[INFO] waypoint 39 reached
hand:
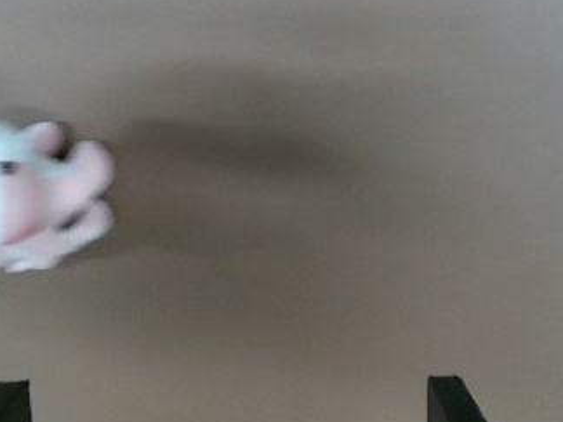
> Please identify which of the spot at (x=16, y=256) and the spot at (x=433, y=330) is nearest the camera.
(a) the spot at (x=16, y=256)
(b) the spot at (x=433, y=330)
(a) the spot at (x=16, y=256)
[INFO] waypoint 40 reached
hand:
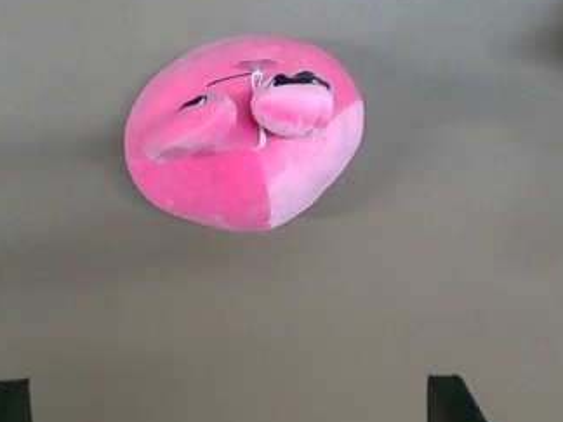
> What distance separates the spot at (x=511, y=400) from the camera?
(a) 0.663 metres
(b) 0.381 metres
(a) 0.663 metres
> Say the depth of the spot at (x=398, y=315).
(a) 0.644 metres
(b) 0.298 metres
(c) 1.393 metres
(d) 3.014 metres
(a) 0.644 metres
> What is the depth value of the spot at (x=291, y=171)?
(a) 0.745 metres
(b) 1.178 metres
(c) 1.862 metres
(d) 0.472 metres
(d) 0.472 metres
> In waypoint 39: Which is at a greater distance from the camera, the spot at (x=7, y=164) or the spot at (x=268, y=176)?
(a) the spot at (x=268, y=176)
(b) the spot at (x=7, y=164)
(a) the spot at (x=268, y=176)
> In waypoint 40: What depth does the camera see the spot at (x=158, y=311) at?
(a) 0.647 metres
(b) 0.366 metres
(a) 0.647 metres
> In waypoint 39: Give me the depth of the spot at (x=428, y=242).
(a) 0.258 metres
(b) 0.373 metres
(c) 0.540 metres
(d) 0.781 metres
(c) 0.540 metres
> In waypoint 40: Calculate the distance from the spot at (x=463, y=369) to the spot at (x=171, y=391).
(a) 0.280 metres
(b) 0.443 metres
(a) 0.280 metres
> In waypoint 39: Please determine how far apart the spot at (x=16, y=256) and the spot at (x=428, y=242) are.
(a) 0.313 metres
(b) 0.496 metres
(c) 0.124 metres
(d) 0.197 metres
(a) 0.313 metres
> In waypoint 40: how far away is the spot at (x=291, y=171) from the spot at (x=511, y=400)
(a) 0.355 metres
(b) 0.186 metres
(a) 0.355 metres
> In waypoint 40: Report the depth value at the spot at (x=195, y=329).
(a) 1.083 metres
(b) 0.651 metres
(b) 0.651 metres
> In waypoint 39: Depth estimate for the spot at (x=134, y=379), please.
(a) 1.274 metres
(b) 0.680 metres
(b) 0.680 metres
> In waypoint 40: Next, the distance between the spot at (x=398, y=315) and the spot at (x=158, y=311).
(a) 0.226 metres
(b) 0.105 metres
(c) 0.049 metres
(a) 0.226 metres
